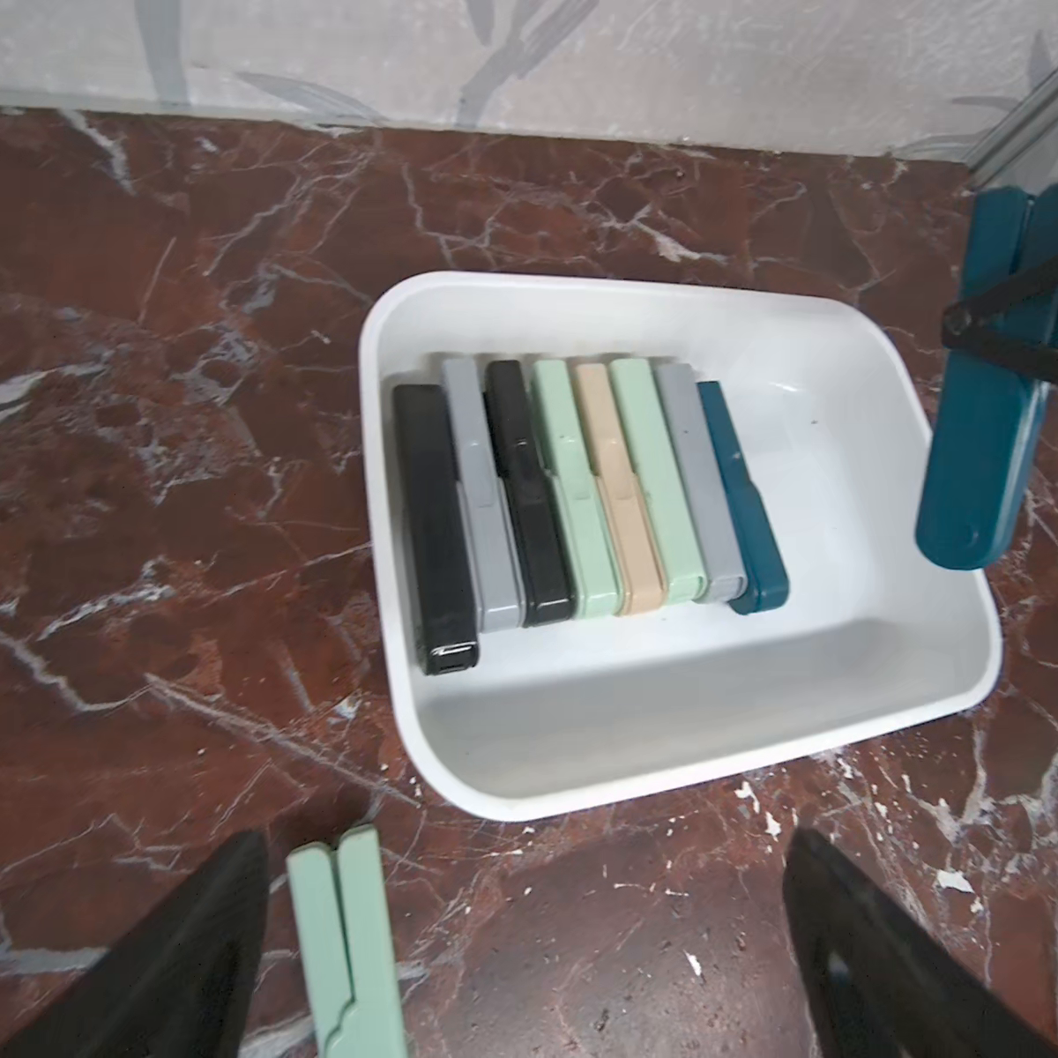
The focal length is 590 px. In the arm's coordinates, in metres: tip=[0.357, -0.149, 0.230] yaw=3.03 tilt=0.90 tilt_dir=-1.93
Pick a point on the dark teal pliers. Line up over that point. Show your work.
Dark teal pliers: pixel (984, 402)
Going straight down, the gripper lands at: (389, 813)
Error right in the picture: about 0.204 m
Error up in the picture: about 0.144 m
Picture right, in the arm's axes = (cos(yaw), sin(yaw)) = (cos(3.03), sin(3.03)) = (-0.994, 0.111)
Picture up, in the arm's axes = (-sin(yaw), cos(yaw)) = (-0.111, -0.994)
Move = error right * picture right + error up * picture up = 0.204 * (-0.994, 0.111) + 0.144 * (-0.111, -0.994) = (-0.219, -0.120) m
Goal = tip + move = (0.357, -0.149) + (-0.219, -0.120) = (0.138, -0.269) m
Distance to move = sqrt((-0.219)^2 + (-0.120)^2) = 0.250 m
Already lined up (within 0.02 m)? 0.250 >= 0.02, so no
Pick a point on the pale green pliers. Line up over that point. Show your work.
Pale green pliers: pixel (373, 953)
Going straight down, the gripper lands at: (389, 813)
Error right in the picture: about -0.004 m
Error up in the picture: about -0.050 m
Picture right, in the arm's axes = (cos(yaw), sin(yaw)) = (cos(3.03), sin(3.03)) = (-0.994, 0.111)
Picture up, in the arm's axes = (-sin(yaw), cos(yaw)) = (-0.111, -0.994)
Move = error right * picture right + error up * picture up = -0.004 * (-0.994, 0.111) + (-0.050) * (-0.111, -0.994) = (0.010, 0.049) m
Goal = tip + move = (0.357, -0.149) + (0.010, 0.049) = (0.367, -0.100) m
Distance to move = sqrt(0.010^2 + 0.049^2) = 0.050 m
Already lined up (within 0.02 m)? 0.050 >= 0.02, so no
